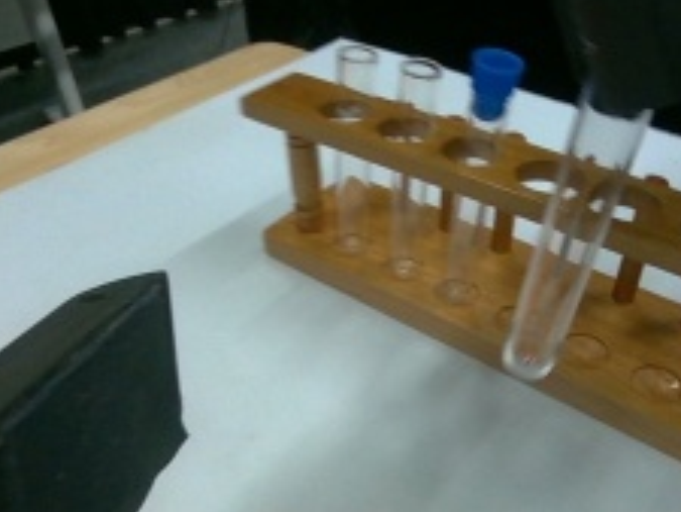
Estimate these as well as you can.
Does the camera see the wooden rack seen at (661, 416) from a shorter distance than the spot at (401, 307)? Answer in JSON.
=> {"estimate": true}
how about the spot at (531, 498), is it farther than 400 mm from the camera
Answer in JSON.
=> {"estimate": false}
For this image, is the spot at (331, 368) less than 400 mm away from the camera? Answer in JSON.
=> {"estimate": true}
Not the pixel distance, the real one: how far is the wooden rack seen at (661, 416) from the spot at (276, 192) (mm)? Answer in JSON.
=> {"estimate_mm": 241}
dist the spot at (516, 292) to the spot at (331, 368) (mm)? Answer in JSON.
=> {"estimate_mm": 87}
